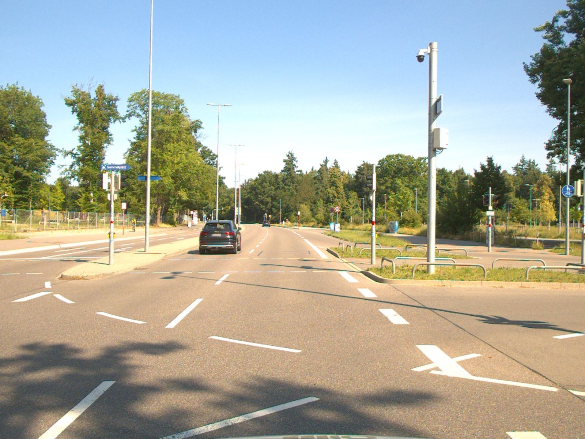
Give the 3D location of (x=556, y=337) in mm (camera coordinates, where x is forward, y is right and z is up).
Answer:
(7813, 3501, -1491)

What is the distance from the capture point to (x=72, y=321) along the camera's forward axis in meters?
9.10

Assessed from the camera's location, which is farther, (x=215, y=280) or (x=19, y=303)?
(x=215, y=280)

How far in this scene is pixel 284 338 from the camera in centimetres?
768

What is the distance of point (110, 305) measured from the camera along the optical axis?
10.8 m

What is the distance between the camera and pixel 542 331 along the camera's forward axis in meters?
8.23

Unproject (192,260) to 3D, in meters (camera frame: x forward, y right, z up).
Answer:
(23.49, -3.97, -1.55)

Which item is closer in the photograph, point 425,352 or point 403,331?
point 425,352

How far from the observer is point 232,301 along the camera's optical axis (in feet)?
36.5

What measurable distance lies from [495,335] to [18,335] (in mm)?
6389

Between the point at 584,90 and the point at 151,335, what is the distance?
3471 centimetres

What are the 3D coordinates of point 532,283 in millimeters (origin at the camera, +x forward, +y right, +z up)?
(14578, 5935, -1508)

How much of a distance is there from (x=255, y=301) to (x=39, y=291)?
517 centimetres

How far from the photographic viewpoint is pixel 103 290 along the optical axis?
13034mm

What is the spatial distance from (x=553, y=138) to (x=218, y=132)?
3019cm

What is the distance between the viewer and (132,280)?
1561 centimetres

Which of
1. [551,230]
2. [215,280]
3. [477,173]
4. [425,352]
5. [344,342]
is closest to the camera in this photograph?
[425,352]

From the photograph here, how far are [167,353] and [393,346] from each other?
270 cm

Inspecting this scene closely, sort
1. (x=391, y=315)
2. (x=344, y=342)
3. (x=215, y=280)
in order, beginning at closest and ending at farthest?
(x=344, y=342)
(x=391, y=315)
(x=215, y=280)

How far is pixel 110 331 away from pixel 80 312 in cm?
199

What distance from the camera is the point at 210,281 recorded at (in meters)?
14.9

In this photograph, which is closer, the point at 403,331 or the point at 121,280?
the point at 403,331

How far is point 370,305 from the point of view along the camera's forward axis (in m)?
10.6
